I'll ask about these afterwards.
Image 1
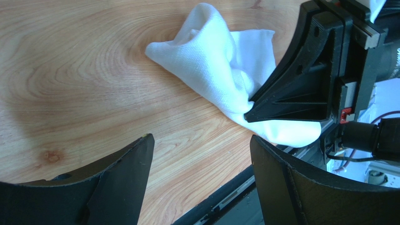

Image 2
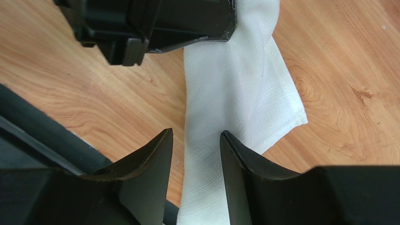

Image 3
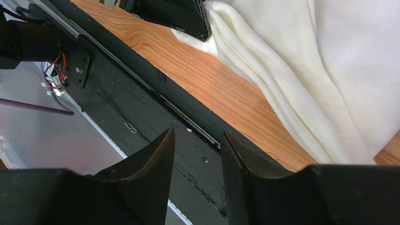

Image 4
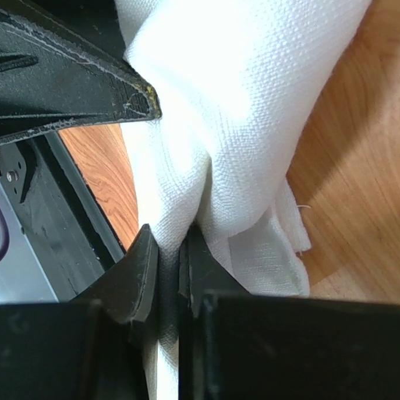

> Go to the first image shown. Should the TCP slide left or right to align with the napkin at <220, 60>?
right
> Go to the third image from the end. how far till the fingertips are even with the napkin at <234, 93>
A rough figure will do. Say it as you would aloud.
four centimetres
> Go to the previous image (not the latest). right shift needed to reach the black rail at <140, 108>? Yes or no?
no
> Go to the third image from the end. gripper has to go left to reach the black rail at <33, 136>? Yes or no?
yes
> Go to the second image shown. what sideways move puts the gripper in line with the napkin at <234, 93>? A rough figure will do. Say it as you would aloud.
right by three centimetres
